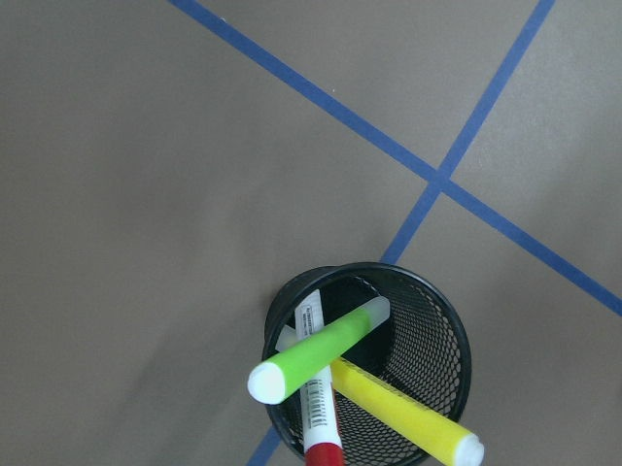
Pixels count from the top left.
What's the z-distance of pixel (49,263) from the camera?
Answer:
Estimated at 26.6 cm.
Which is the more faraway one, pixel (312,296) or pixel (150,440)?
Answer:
Pixel (150,440).
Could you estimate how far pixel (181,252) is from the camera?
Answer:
27.5 cm.
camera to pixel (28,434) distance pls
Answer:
Roughly 26.0 cm.
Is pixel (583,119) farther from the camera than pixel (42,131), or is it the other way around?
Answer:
I'd go with pixel (583,119).
